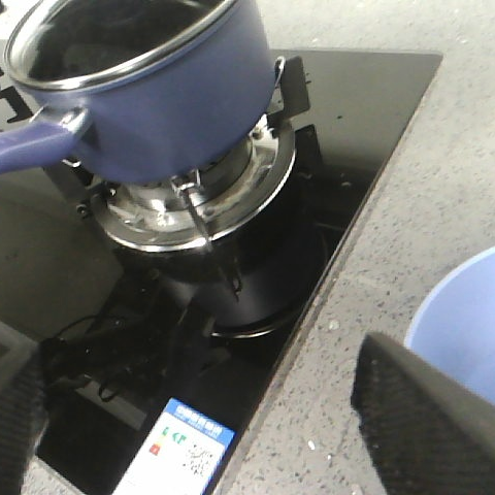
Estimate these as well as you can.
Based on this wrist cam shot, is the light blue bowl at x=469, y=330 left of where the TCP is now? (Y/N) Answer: N
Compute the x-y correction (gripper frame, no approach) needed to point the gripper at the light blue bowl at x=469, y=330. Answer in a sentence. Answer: The alignment correction needed for the light blue bowl at x=469, y=330 in the gripper's own frame is 12.3 cm right and 5.2 cm down.
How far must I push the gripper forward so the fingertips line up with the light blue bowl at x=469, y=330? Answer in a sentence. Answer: The axial distance from the jaws to the light blue bowl at x=469, y=330 is 10.4 cm.
